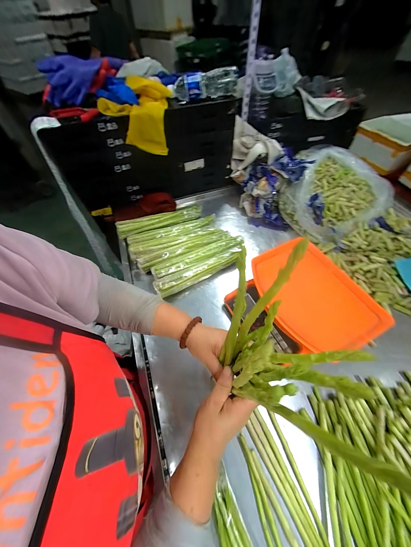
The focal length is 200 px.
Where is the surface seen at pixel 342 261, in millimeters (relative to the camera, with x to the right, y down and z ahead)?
(453, -40, 651)

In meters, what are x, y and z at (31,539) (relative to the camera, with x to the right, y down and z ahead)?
(-0.115, 0.176, 0.130)

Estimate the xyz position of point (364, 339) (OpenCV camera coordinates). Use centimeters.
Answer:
(34.1, 14.3, 42.2)

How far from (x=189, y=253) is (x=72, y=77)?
0.63 m

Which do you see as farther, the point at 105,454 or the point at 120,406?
the point at 120,406

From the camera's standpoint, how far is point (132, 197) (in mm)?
780

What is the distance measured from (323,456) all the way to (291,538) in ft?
0.46

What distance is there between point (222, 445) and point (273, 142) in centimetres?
91.6

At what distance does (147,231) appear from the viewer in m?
0.71

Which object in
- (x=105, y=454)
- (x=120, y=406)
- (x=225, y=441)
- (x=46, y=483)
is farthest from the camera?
(x=225, y=441)

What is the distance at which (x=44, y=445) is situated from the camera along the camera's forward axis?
0.491 feet

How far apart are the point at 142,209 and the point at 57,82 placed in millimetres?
420

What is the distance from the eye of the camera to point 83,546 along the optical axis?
146mm

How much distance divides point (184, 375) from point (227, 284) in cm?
29.9

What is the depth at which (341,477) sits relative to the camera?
14.79 inches

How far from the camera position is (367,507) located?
1.147 feet

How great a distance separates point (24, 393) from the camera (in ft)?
0.51

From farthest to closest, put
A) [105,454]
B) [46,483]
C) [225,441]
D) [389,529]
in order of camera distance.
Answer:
[389,529] → [225,441] → [105,454] → [46,483]

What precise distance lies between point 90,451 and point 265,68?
44.37 inches

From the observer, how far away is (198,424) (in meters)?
0.27

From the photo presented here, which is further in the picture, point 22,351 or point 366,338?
point 366,338

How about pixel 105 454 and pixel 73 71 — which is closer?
pixel 105 454

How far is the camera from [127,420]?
0.22 metres
